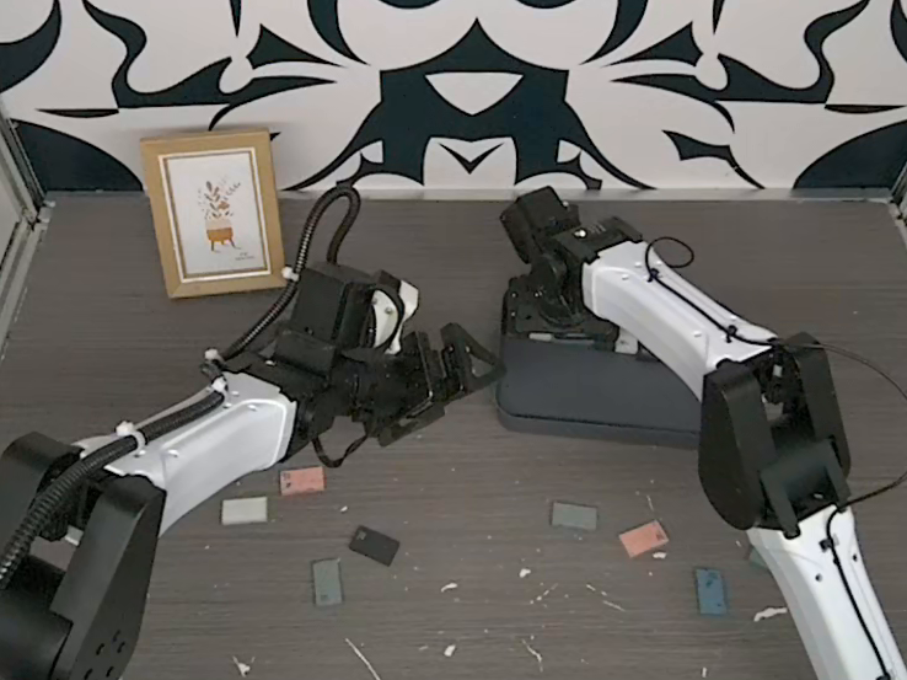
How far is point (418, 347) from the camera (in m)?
0.811
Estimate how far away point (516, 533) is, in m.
0.940
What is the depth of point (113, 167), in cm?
123.3
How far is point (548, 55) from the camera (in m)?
1.114
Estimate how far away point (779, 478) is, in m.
0.662
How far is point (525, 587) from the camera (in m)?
0.903
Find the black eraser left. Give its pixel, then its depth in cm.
(374, 545), 93.0 cm
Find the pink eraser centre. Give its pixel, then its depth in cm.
(634, 542), 92.7 cm
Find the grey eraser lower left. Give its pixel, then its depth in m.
(326, 574), 0.901 m
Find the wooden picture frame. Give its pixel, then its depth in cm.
(219, 214), 108.1 cm
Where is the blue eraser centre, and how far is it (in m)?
(709, 582), 0.895 m
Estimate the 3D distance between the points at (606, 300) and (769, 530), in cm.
22.4
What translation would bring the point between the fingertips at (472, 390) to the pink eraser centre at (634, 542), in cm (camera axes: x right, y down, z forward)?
16.3, 15.4, 2.9
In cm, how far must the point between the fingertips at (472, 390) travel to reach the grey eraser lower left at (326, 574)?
22.8
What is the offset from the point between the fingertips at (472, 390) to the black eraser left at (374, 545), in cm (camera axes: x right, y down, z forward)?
-9.7, 15.8, 3.3
